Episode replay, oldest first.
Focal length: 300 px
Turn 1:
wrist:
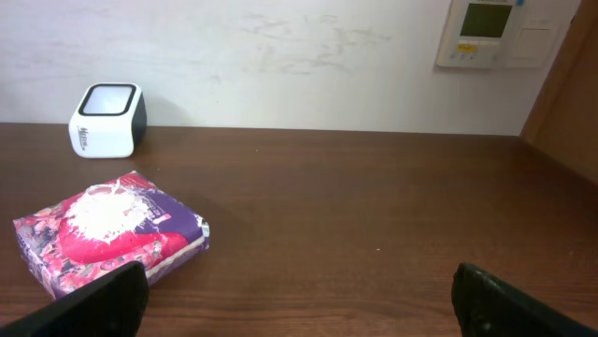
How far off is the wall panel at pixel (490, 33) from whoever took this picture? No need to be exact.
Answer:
57 cm.
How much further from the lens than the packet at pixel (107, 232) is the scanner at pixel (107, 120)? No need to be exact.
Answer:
21 cm.
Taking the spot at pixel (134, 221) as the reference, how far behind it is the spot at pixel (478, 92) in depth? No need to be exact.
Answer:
37 cm.
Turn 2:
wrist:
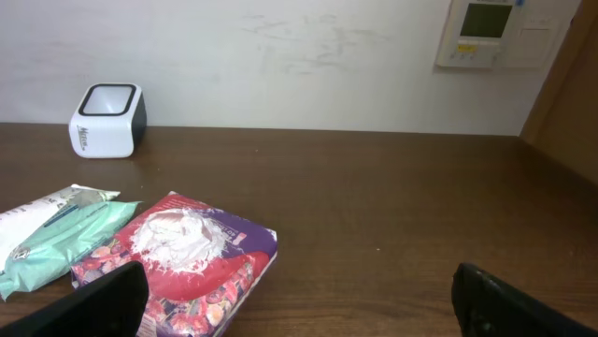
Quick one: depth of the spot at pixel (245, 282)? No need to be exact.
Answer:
24 cm.
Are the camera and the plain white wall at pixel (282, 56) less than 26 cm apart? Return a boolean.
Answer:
False
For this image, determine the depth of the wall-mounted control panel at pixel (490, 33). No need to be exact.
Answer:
57 cm.
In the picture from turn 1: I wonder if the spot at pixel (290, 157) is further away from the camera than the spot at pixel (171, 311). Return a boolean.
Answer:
True
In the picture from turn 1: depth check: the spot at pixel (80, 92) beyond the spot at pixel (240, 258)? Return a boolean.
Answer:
True
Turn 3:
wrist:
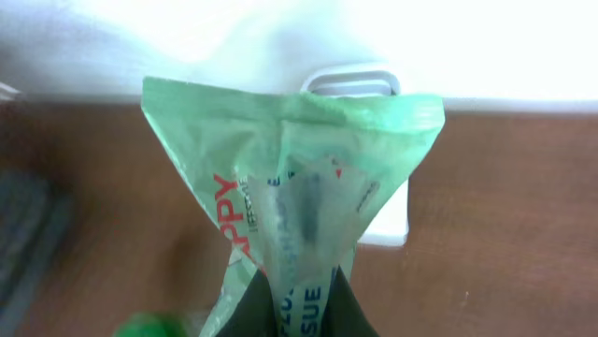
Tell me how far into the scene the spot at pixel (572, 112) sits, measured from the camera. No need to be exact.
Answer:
25 cm.
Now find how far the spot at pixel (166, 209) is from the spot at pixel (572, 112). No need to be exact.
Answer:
43 cm.
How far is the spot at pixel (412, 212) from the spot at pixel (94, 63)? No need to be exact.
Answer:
45 cm.
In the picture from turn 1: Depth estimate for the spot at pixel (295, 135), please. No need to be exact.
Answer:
61 cm.
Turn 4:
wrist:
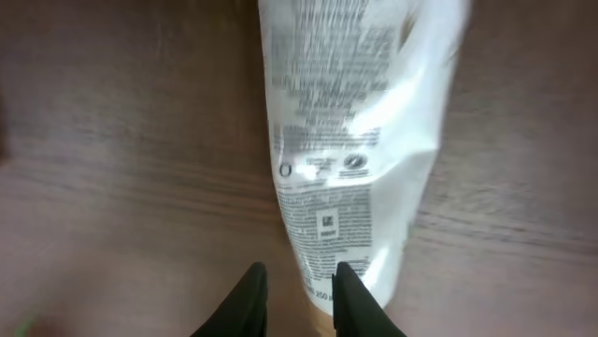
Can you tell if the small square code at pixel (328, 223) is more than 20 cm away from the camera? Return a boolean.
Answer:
False
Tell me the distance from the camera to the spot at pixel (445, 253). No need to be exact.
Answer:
18 cm.
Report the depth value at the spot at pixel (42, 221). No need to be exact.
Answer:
22 cm.
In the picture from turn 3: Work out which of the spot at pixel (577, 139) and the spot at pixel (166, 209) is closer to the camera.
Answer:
The spot at pixel (577, 139).
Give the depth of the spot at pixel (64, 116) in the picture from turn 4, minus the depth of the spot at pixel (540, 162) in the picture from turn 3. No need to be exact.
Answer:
-8 cm.
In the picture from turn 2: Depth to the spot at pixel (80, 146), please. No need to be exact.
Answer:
47 cm.
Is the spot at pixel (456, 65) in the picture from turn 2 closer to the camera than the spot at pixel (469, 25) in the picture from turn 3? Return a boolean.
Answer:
False
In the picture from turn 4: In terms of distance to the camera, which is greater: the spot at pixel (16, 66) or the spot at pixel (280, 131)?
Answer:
The spot at pixel (16, 66).
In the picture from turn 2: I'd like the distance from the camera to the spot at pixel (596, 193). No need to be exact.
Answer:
48 cm.
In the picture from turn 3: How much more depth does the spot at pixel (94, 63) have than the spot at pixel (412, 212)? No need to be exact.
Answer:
15 cm.
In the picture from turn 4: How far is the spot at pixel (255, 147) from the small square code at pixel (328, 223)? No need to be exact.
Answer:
6 cm.
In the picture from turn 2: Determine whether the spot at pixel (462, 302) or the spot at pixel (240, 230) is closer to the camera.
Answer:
The spot at pixel (462, 302).
